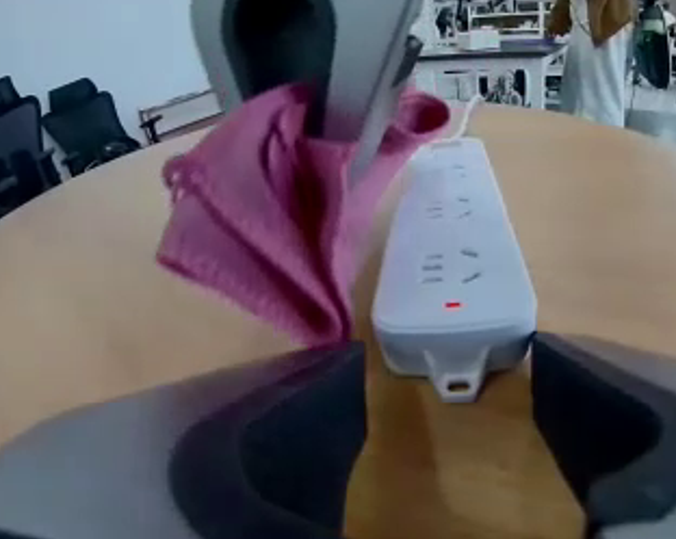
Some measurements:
Find out if the cloth at (269, 221) is farther than 190 millimeters from the camera

Nope.

From the white power strip at (451, 252), how far is the cloth at (269, 221)? Reply in plain English.

The distance separating the white power strip at (451, 252) and the cloth at (269, 221) is roughly 64 millimeters.

Depth of the white power strip at (451, 252) from the viewer? Reply in plain English.

Measured from the camera, the white power strip at (451, 252) is 107 millimeters away.

please estimate depth for pixel (386, 377)
Reply in plain English.

The camera is separated from pixel (386, 377) by 131 millimeters.

Please tell me the depth of pixel (373, 455) as seen from the camera. Reply in plain English.

The distance from the camera to pixel (373, 455) is 112 millimeters.

distance camera pixel (544, 317)
Reply in plain English.

The range from the camera to pixel (544, 317) is 127 millimeters.

